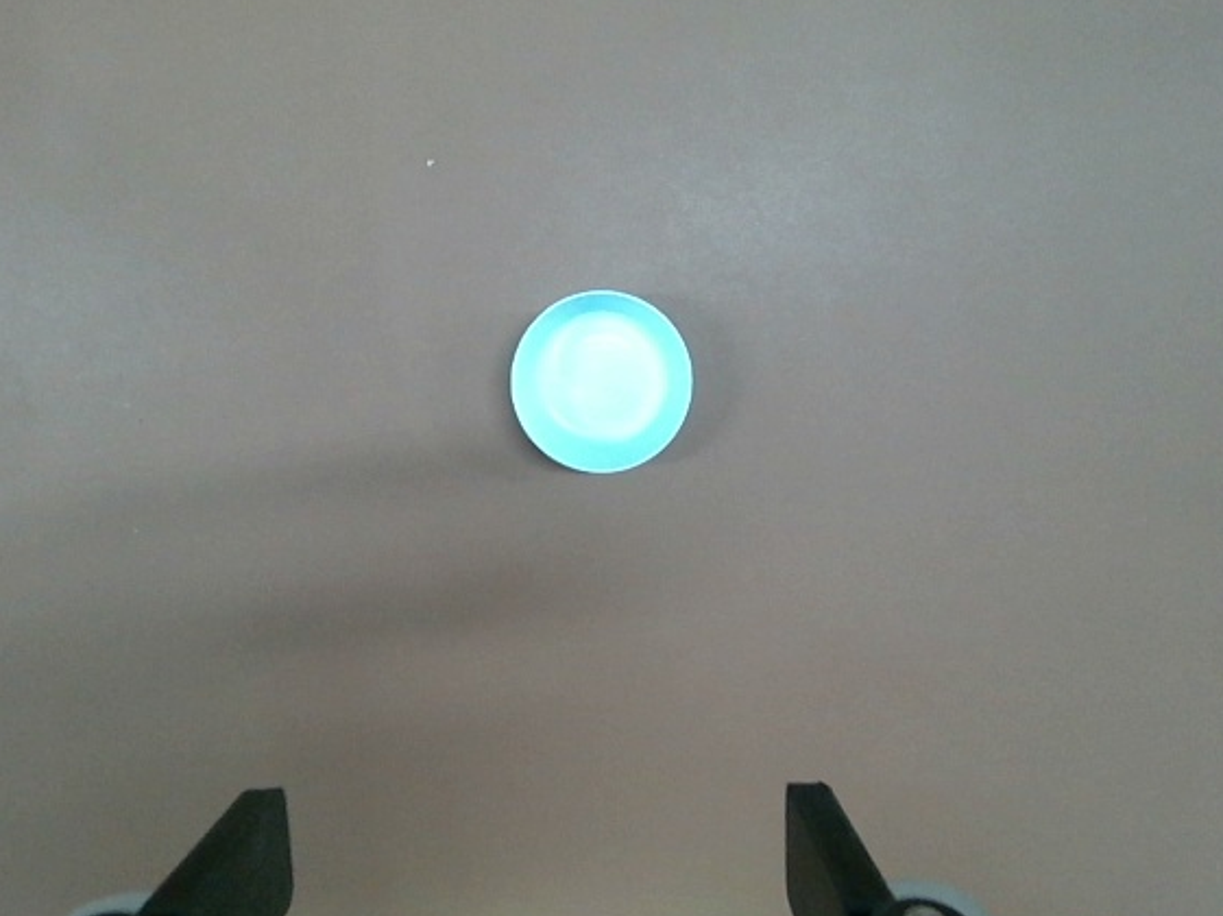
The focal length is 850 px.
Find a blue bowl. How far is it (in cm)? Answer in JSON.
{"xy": [602, 380], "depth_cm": 59.4}
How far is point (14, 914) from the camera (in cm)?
69.8
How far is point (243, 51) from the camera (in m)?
0.562
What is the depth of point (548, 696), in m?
0.650
